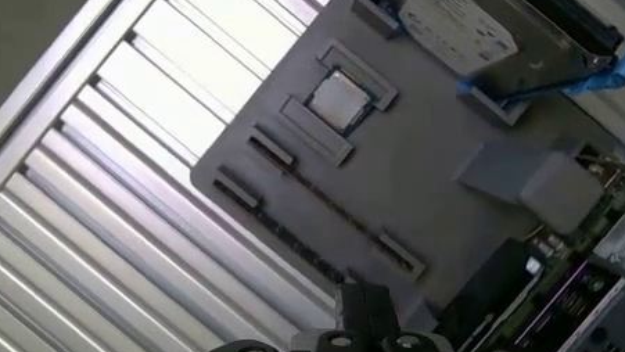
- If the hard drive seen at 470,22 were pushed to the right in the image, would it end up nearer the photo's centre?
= no
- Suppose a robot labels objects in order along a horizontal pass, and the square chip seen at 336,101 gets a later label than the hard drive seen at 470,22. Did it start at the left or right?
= right
